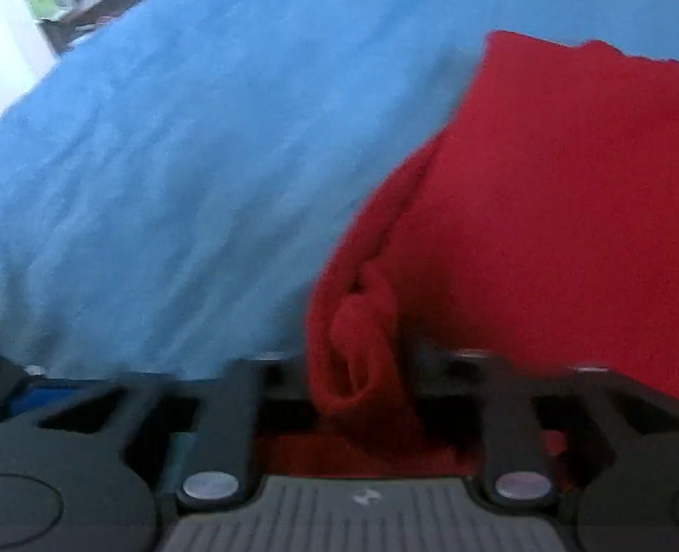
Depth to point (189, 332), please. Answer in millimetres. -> 211
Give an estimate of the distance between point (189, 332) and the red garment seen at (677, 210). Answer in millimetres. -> 188
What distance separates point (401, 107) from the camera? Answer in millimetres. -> 266
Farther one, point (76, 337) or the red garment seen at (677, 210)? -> point (76, 337)
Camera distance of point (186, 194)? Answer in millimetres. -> 270
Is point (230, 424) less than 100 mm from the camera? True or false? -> True
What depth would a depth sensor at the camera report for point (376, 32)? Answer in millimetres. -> 328
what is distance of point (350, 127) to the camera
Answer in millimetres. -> 267
